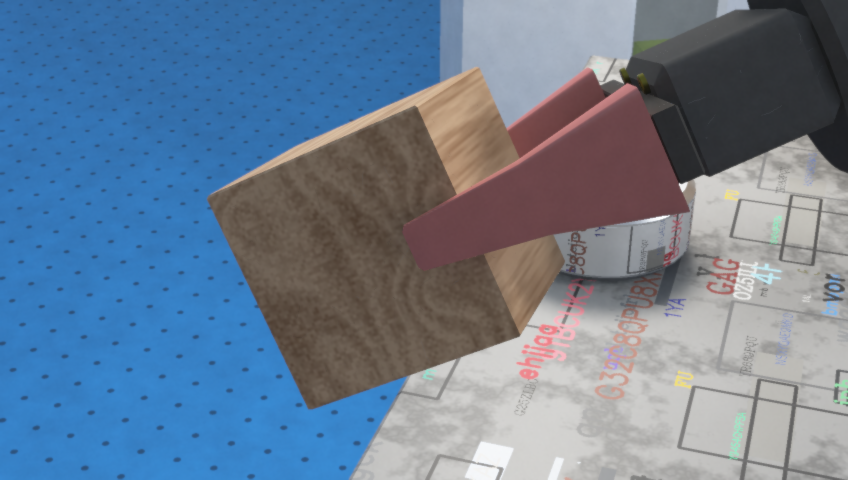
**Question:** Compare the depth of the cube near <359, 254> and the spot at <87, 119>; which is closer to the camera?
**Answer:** cube near <359, 254>

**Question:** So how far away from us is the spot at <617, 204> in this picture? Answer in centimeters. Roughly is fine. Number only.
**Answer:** 27

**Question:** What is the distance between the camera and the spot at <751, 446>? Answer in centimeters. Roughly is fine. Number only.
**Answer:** 48

